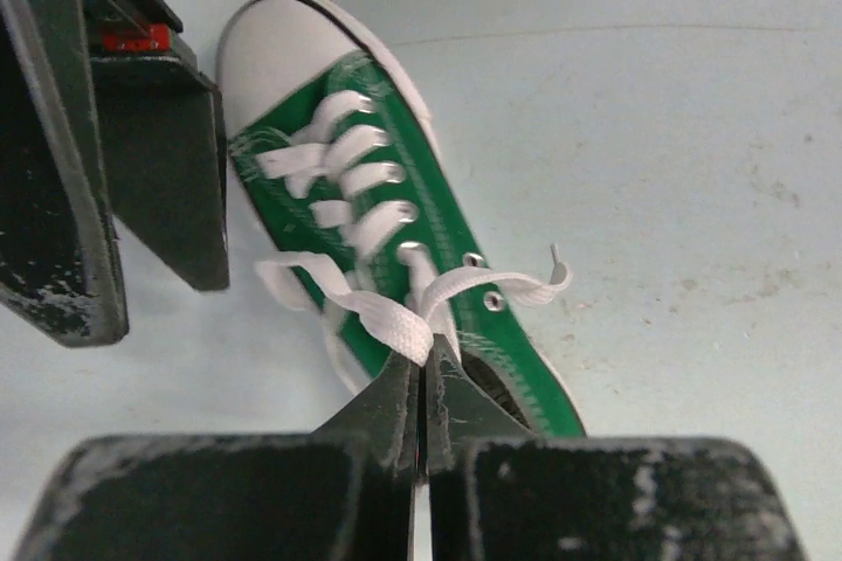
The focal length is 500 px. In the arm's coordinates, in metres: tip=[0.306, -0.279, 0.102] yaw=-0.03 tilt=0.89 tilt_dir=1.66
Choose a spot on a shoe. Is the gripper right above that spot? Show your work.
Shoe: pixel (379, 263)
Going straight down, the gripper lands at: (455, 318)
Offset right in the picture ≈ -0.022 m
Offset up in the picture ≈ 0.024 m
Picture right, in the arm's axes = (cos(yaw), sin(yaw)) = (cos(-0.03), sin(-0.03)) = (1.000, -0.030)
Picture up, in the arm's axes = (-sin(yaw), cos(yaw)) = (0.030, 1.000)
Move = offset right · picture right + offset up · picture up = -0.022 · (1.000, -0.030) + 0.024 · (0.030, 1.000) = (-0.021, 0.025) m
Goal = tip + move = (0.306, -0.279) + (-0.021, 0.025) = (0.285, -0.254) m
Distance to move = √((-0.021)² + 0.025²) = 0.033 m
Lined up (within 0.02 m)? 0.033 ≥ 0.02, so no
